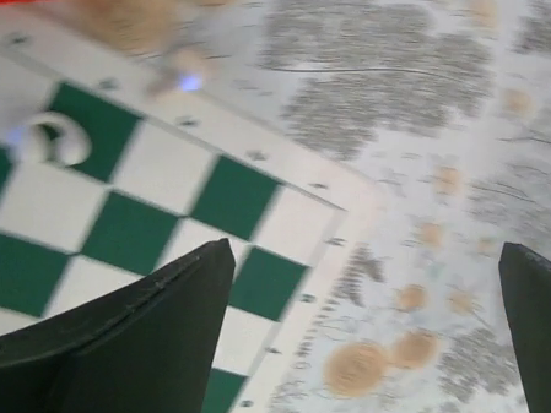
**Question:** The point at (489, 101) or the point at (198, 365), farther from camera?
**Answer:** the point at (489, 101)

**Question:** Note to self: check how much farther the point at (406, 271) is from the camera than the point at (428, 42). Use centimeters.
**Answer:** 4.5 cm

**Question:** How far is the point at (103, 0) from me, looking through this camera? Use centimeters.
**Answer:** 23.7 cm

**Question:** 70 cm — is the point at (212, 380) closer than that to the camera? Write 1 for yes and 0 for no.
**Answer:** 1

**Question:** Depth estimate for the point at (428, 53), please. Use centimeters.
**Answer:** 27.2 cm

